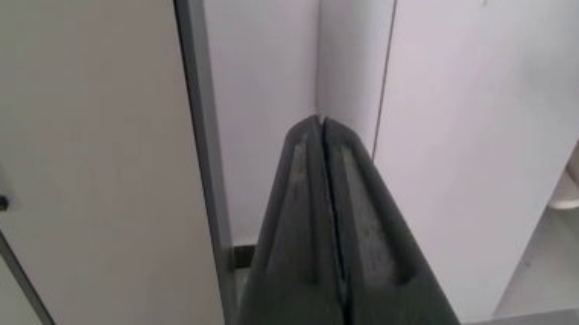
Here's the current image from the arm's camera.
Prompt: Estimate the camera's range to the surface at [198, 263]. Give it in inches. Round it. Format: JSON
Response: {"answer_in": 22}

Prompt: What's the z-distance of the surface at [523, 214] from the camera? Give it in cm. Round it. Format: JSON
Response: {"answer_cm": 59}

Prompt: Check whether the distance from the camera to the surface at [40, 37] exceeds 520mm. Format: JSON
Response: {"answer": false}

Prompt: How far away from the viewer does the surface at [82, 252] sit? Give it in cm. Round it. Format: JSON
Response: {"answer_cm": 53}

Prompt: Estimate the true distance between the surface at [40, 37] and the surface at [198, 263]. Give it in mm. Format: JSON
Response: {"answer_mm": 303}

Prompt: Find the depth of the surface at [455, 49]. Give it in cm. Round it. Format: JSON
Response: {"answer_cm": 42}

